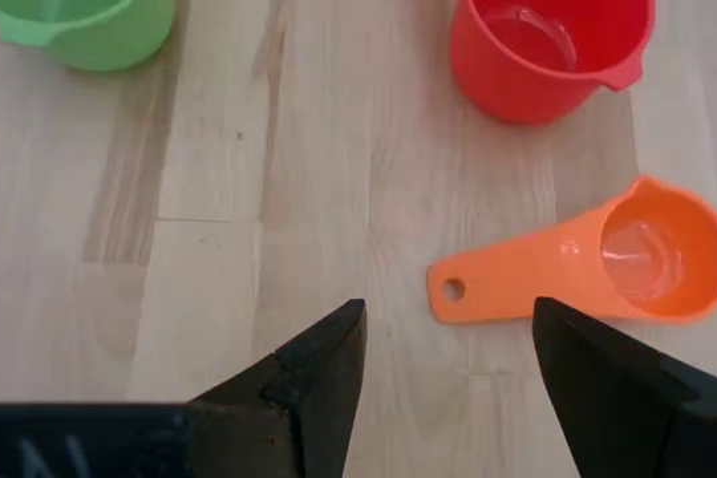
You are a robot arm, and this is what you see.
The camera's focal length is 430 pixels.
Sideways move to line up with the orange cup at (x=641, y=259), please. (Unit: cm)
Answer:
Right 10.1 centimeters.
How far do the fingertips need to slide left or right to match up with the green cup at (x=100, y=35)? (Unit: cm)
Answer:
Left 13.5 centimeters.
Left/right offset of the red cup at (x=539, y=51) with respect to the end effector? (Unit: cm)
Answer:
Right 5.9 centimeters.
Report the distance the orange cup at (x=641, y=259) lies ahead of the fingertips along the gripper's heading. (Unit: cm)
Answer:
9.2 centimeters.
Distance from the jaw tips to the red cup at (x=539, y=51) along the approach axis? (Unit: cm)
Answer:
15.2 centimeters.
Vertical misalignment, gripper frame, to the red cup at (x=539, y=51): how much and which way? (Unit: cm)
Answer:
Up 7.0 centimeters.
